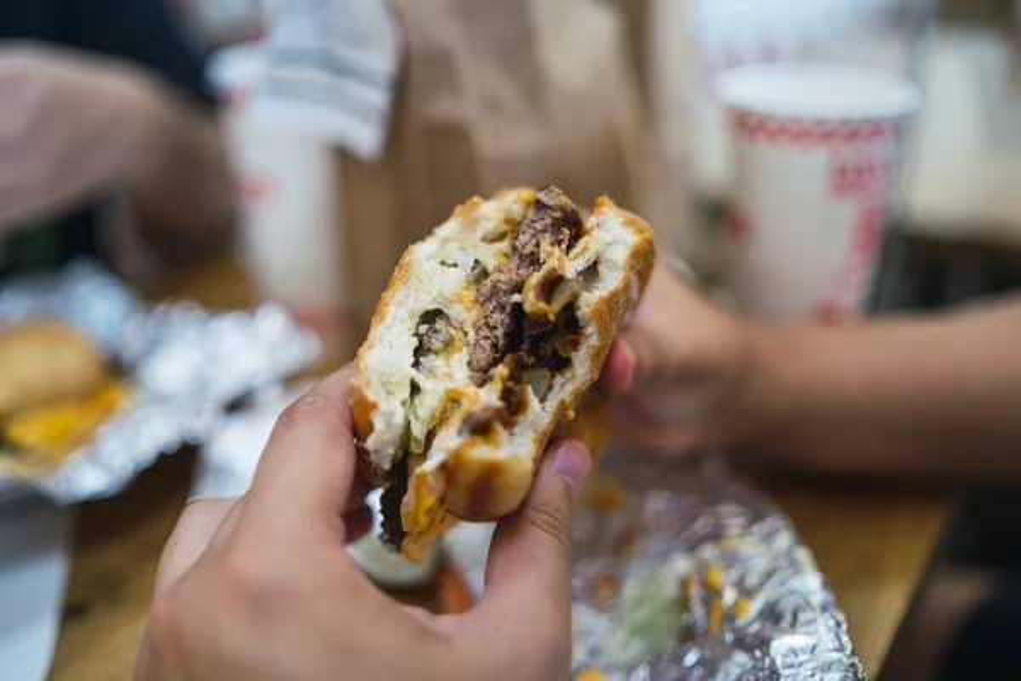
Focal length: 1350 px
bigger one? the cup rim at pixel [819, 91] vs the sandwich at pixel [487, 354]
the sandwich
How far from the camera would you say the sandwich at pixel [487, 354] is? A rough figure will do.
36cm
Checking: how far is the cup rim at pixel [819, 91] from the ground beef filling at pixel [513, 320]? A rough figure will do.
27cm
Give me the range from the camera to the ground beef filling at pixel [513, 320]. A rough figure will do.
37cm
